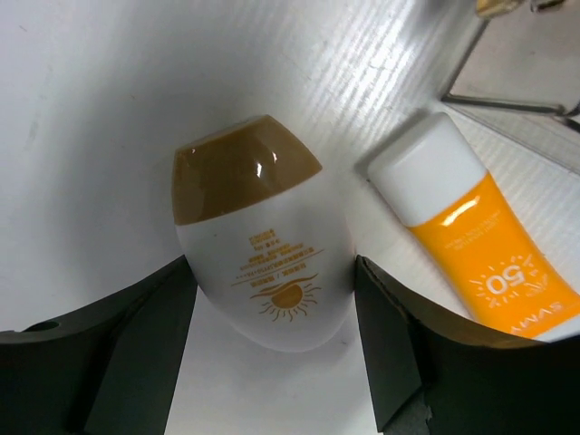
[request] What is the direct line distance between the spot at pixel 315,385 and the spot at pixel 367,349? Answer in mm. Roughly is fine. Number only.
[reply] 74
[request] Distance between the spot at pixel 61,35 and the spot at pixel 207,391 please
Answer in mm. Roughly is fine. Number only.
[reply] 168
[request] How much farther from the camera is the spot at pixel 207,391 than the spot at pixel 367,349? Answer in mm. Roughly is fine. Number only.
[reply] 61
